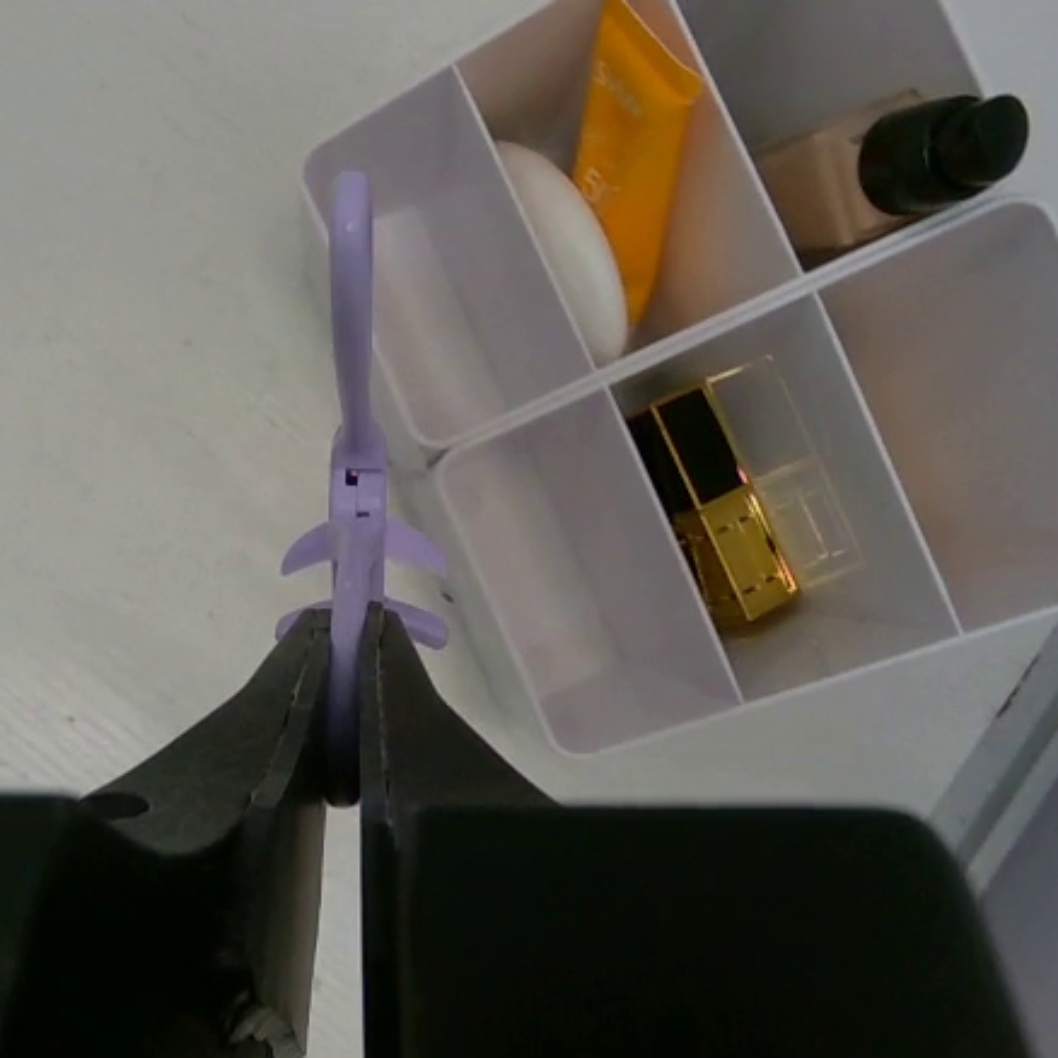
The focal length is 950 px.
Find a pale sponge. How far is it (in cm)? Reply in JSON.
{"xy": [559, 235], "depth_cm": 25.2}
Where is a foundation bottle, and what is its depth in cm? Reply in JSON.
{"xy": [873, 163], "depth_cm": 21.8}
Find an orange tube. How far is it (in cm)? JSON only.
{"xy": [631, 114], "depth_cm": 24.4}
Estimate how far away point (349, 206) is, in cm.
12.4
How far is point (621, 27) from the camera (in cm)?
24.4
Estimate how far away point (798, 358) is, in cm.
24.4
